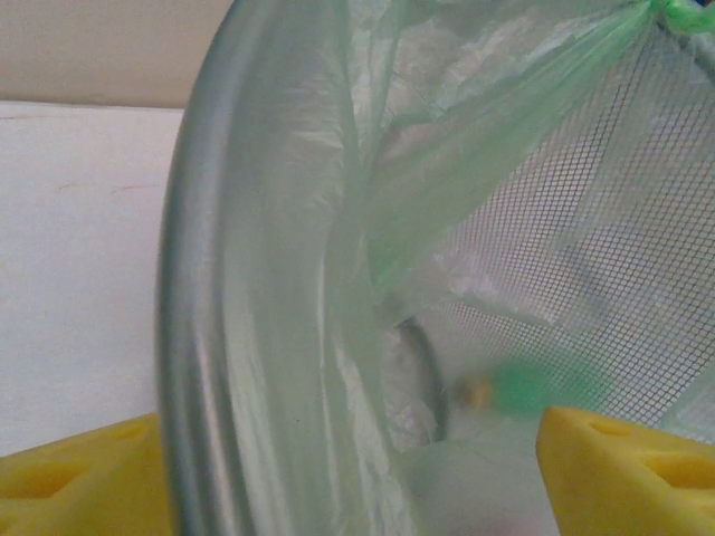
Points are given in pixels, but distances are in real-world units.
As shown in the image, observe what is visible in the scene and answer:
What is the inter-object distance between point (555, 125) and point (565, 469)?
0.169m

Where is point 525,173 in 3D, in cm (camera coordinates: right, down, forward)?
(8.9, -5.0, 23.2)

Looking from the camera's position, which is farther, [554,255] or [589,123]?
[554,255]

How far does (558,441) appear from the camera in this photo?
8.5 centimetres

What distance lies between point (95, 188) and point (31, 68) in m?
0.094

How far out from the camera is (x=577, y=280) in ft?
0.792

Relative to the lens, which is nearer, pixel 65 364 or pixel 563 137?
pixel 563 137

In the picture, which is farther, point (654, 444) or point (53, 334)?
point (53, 334)

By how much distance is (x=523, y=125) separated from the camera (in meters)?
0.196

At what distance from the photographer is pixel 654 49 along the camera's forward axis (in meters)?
0.171

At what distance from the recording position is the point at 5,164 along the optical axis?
30.0 centimetres

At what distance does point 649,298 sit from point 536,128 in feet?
0.336

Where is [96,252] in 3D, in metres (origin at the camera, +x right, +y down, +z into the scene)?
(-0.184, -0.010, 0.306)

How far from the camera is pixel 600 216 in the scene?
22.2cm

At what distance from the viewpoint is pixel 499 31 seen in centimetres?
15.9

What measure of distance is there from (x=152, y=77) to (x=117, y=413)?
0.259m

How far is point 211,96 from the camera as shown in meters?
0.072

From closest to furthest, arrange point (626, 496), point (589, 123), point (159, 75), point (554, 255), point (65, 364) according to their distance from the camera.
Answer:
point (626, 496) < point (589, 123) < point (554, 255) < point (65, 364) < point (159, 75)

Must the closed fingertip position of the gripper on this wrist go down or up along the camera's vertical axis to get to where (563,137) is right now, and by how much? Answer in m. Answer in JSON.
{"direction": "up", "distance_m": 0.097}

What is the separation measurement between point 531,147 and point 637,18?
0.210ft

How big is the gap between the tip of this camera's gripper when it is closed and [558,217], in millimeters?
187

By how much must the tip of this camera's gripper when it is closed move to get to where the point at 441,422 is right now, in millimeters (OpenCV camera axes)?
(68, 93, 268)

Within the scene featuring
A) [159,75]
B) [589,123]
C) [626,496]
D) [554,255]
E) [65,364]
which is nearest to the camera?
[626,496]

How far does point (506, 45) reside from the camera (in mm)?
164

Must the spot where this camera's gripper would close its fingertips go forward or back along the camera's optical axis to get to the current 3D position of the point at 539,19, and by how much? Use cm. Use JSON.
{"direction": "forward", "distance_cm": 6.6}

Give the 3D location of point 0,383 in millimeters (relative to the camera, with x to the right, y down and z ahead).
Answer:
(-212, 69, 258)
